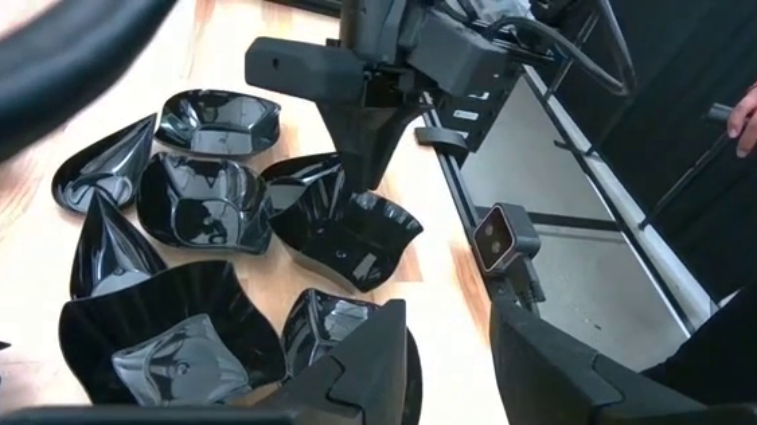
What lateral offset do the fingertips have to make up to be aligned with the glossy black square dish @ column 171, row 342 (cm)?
Should be 14.9 cm to the left.
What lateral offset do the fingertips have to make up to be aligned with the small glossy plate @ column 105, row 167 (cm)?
Should be 22.2 cm to the left.
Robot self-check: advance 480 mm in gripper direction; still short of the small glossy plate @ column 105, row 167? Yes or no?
No
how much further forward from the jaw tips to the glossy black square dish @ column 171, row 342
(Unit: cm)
Estimated 11.8 cm.
